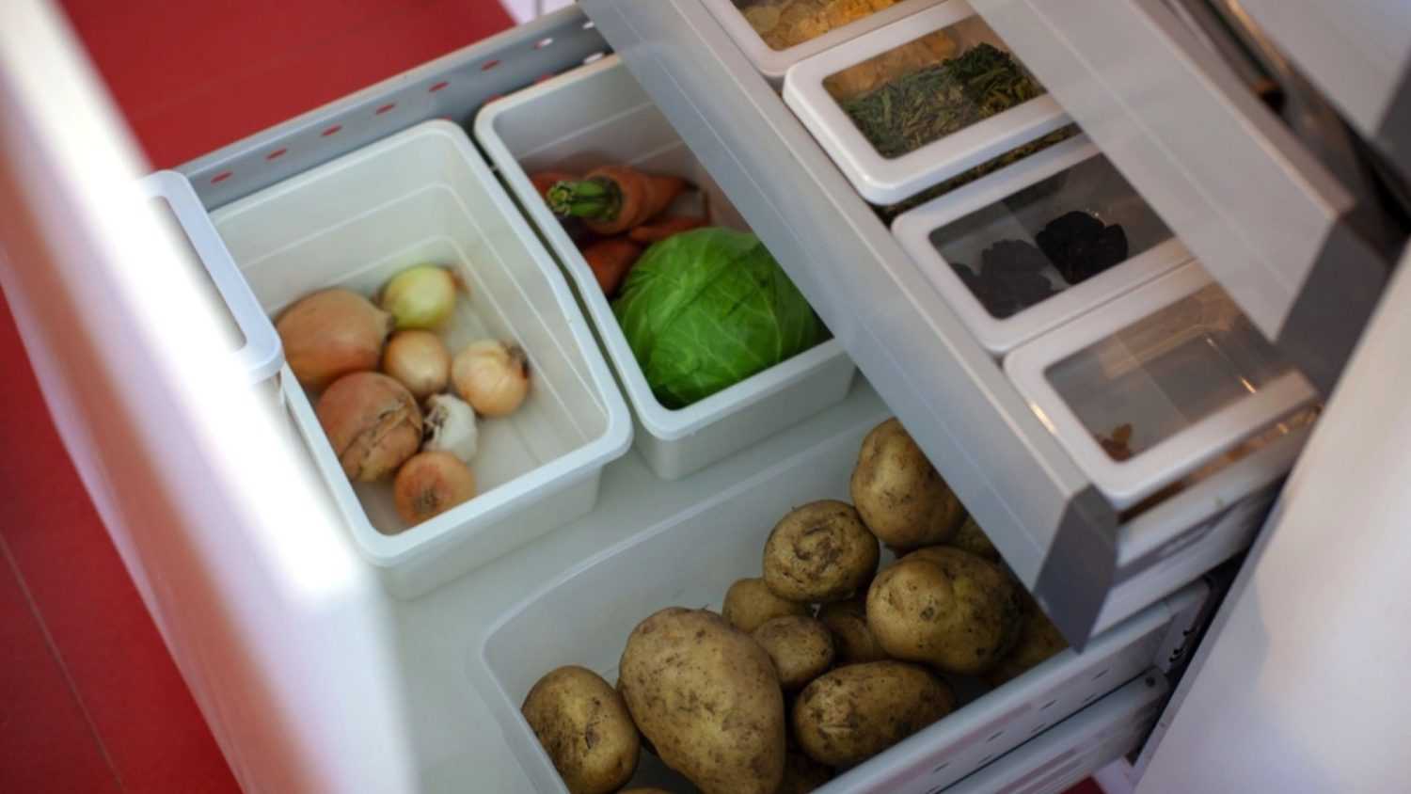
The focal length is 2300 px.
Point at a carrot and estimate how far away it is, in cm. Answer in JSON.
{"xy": [615, 198], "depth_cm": 176.1}
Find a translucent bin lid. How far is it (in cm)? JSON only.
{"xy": [1157, 384], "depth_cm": 126.6}
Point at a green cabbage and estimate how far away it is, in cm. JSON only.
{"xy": [711, 313], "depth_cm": 166.8}
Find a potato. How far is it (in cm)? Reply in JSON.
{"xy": [945, 611], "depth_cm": 146.8}
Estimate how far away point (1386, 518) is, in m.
1.19
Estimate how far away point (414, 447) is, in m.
1.69
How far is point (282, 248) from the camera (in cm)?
173.4
